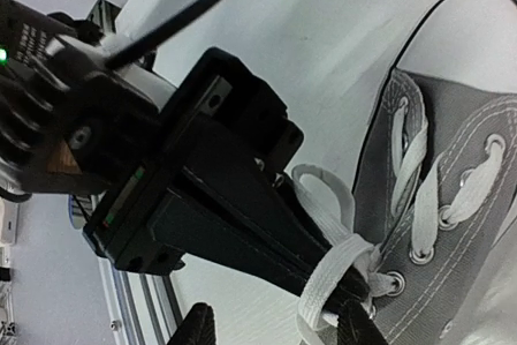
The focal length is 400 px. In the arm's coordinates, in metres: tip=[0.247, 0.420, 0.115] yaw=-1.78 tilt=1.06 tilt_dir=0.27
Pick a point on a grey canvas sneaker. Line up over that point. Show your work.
Grey canvas sneaker: pixel (455, 152)
Where the gripper would land: (389, 300)
Gap right in the picture ≈ 0.034 m
Gap up in the picture ≈ 0.053 m
Picture right, in the arm's axes = (cos(yaw), sin(yaw)) = (cos(-1.78), sin(-1.78)) = (-0.208, -0.978)
Picture up, in the arm's axes = (-sin(yaw), cos(yaw)) = (0.978, -0.208)
Move = gap right × picture right + gap up × picture up = 0.034 × (-0.208, -0.978) + 0.053 × (0.978, -0.208) = (0.045, -0.044) m
New position = tip + move = (0.247, 0.420) + (0.045, -0.044) = (0.292, 0.376) m
Length of the move = √(0.045² + (-0.044)²) = 0.063 m
Lined up before moving (within 0.02 m)? 0.063 ≥ 0.02, so no
